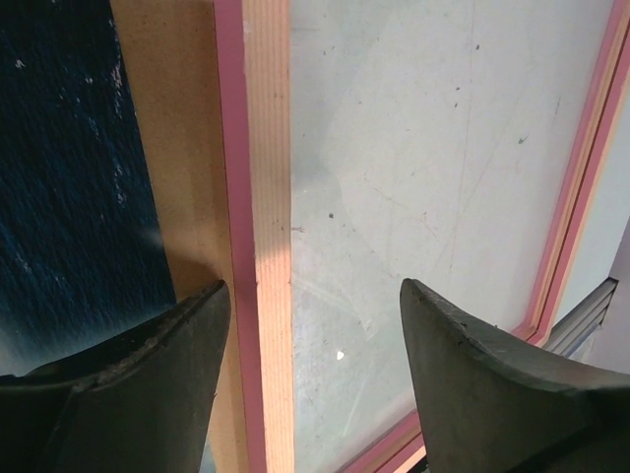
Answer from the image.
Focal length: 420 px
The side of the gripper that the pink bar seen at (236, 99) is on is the left.
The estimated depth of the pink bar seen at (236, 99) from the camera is five inches.
